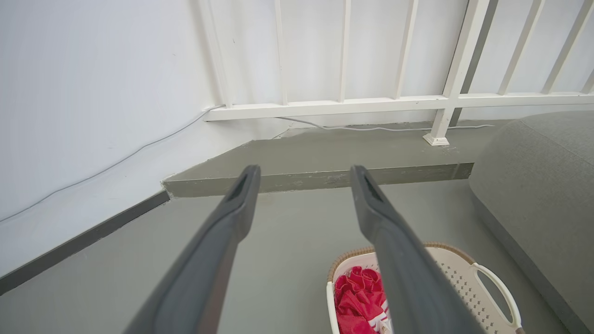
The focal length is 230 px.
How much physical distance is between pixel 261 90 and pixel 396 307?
0.902 metres

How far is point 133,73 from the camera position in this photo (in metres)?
0.564

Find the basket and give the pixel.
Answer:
(452, 279)

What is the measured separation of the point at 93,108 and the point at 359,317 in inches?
28.83

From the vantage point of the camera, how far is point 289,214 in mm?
703

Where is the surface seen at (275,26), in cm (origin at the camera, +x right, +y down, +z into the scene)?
(-6.0, -39.0, 65.5)

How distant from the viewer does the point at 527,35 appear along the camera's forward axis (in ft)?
2.199

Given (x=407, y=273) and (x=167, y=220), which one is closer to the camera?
(x=407, y=273)

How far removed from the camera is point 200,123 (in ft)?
2.465

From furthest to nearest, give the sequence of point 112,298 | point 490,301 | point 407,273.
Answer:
point 112,298 > point 490,301 > point 407,273

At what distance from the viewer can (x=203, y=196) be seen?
30.74 inches

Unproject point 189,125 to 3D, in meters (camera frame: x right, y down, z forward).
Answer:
(-0.348, -0.108, 0.727)

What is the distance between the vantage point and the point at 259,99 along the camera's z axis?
89.8 centimetres

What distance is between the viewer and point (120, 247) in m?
0.625

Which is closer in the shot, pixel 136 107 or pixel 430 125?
pixel 136 107

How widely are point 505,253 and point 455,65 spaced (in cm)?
57.8

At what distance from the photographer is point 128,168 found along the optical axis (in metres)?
0.642

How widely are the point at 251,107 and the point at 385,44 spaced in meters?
0.594
